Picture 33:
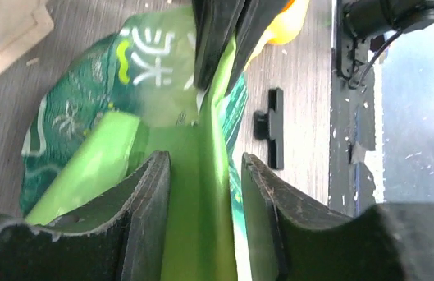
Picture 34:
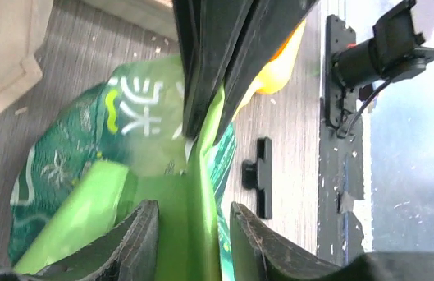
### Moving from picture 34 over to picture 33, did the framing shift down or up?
down

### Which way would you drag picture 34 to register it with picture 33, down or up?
up

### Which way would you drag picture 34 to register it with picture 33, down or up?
up

